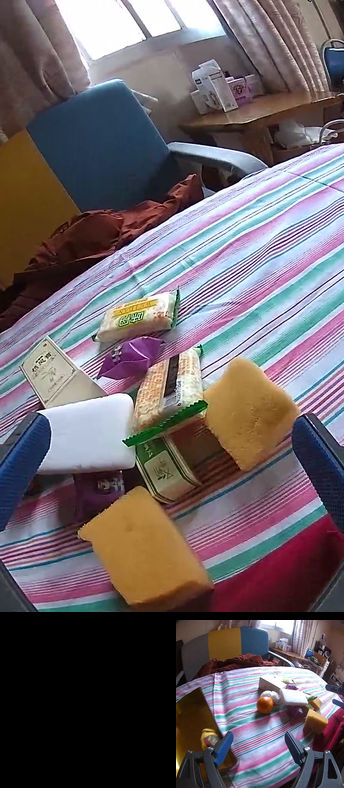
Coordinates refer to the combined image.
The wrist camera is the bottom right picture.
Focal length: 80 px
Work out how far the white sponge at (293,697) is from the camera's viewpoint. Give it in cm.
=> 23.7 centimeters
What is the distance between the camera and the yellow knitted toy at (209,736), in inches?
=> 5.0 inches
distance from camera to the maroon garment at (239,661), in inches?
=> 19.9 inches
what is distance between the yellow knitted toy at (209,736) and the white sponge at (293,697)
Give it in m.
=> 0.249 meters
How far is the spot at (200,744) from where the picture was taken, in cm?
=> 15.3 centimeters
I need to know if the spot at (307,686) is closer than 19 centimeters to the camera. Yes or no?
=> no
